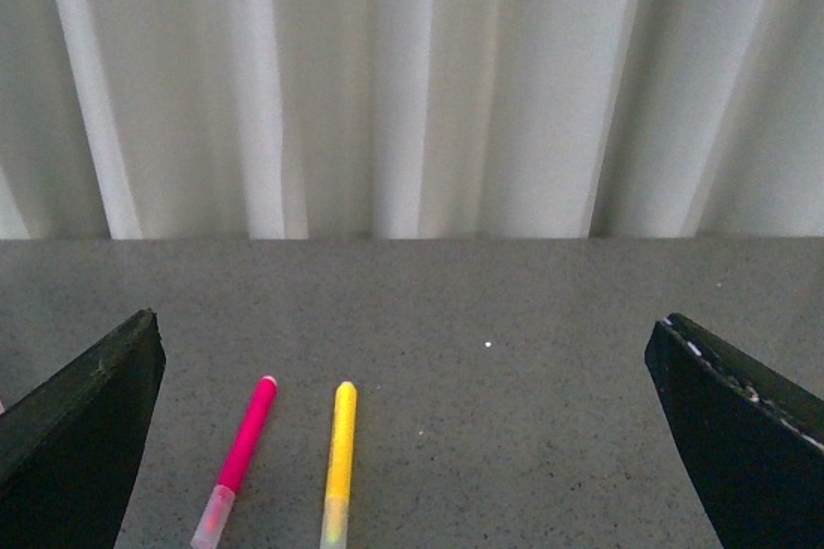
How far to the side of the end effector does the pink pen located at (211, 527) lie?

From here, 3.5 inches to the left.

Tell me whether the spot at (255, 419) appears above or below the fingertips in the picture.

In the picture, the spot at (255, 419) is below the fingertips.

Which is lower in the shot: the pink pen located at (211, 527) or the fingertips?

In the shot, the pink pen located at (211, 527) appears lower than the fingertips.

